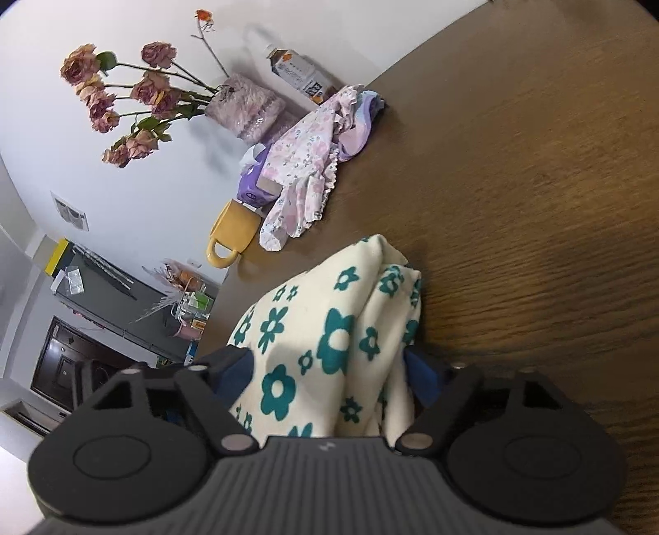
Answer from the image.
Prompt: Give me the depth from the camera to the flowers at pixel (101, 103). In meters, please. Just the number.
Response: 0.419

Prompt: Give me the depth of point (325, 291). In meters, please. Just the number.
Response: 0.148

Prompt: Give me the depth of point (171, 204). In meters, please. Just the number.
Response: 1.222

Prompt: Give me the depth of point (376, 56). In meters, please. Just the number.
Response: 0.498

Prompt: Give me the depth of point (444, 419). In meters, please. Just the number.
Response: 0.063

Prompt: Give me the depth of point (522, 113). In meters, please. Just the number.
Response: 0.169

